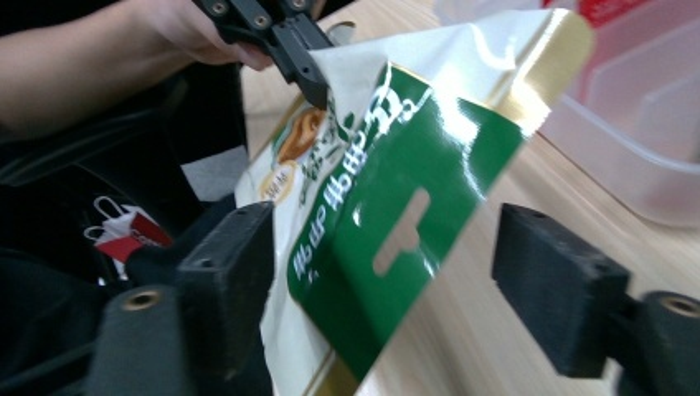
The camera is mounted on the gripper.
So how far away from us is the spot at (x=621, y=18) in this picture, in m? 0.16 m.
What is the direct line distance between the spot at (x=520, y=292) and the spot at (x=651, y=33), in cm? 16 cm.
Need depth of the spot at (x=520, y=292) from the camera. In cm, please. 9 cm.
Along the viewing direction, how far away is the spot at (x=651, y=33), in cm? 17 cm.
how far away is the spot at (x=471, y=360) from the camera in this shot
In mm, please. 159 mm.
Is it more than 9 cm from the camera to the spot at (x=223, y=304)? No.
